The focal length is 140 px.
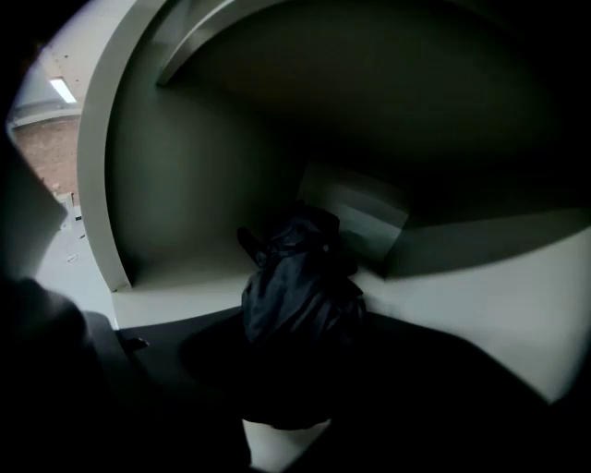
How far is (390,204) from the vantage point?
0.297 metres

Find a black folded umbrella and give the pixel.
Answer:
(300,290)

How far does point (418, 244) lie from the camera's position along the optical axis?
0.184m

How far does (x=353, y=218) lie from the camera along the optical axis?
34.9 cm

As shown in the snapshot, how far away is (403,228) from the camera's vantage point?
293mm

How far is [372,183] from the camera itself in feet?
0.968

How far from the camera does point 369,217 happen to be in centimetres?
33.0

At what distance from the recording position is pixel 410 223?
0.846 ft
